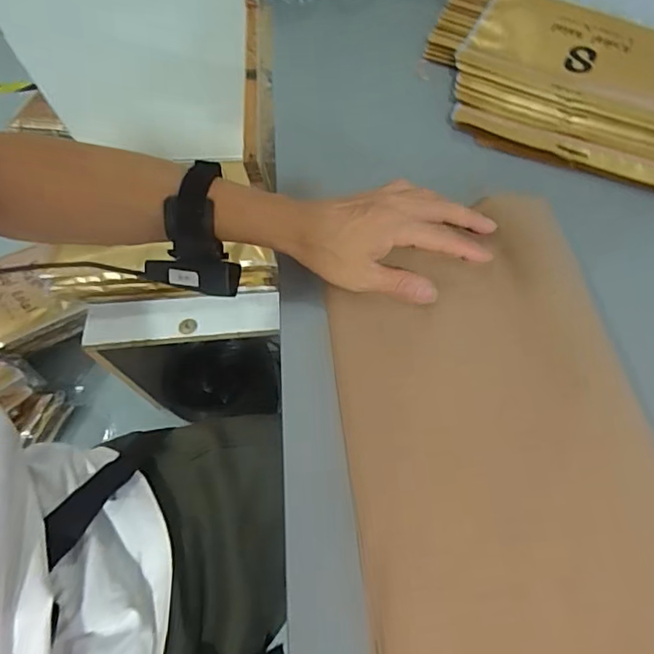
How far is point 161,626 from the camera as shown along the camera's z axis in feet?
1.401

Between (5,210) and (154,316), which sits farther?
(154,316)

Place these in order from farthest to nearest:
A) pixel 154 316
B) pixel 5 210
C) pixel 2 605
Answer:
1. pixel 154 316
2. pixel 5 210
3. pixel 2 605

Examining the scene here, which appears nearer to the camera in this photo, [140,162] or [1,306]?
[140,162]

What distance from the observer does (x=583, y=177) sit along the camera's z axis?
18.16 inches

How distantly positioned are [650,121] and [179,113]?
2.585 feet

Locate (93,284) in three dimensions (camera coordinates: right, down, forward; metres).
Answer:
(-0.352, -0.071, 0.819)

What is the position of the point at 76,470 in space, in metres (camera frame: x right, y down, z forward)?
(-0.207, 0.116, 0.472)

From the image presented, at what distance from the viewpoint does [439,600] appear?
413 millimetres

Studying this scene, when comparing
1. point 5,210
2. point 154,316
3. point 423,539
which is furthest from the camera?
point 154,316

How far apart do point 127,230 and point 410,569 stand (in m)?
0.345

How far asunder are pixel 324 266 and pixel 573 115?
0.306m

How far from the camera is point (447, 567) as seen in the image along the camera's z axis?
1.373ft

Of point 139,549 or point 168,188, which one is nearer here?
point 168,188

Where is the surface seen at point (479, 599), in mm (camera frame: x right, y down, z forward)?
(118, 205, 406)

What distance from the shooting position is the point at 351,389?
44.7 cm

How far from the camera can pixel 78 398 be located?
1155mm

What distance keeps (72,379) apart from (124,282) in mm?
444

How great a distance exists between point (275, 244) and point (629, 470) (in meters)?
0.329

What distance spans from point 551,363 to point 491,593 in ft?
0.593

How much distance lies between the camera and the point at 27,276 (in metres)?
1.158

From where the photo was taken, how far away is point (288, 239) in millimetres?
397

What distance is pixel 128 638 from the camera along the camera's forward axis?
0.398 m
